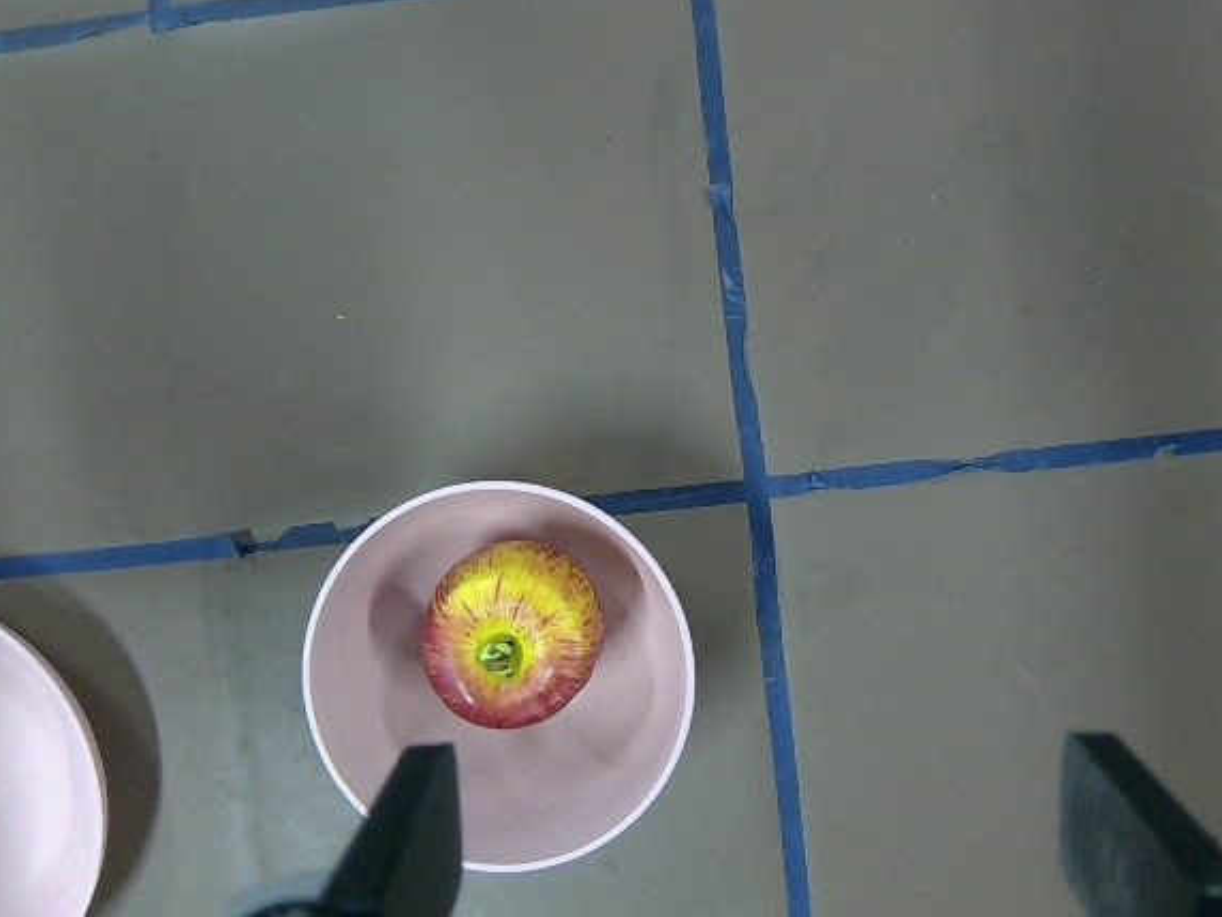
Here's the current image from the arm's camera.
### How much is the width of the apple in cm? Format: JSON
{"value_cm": 6.8}

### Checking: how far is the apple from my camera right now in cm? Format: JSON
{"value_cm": 37.5}

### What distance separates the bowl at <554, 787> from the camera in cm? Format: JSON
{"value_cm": 41.7}

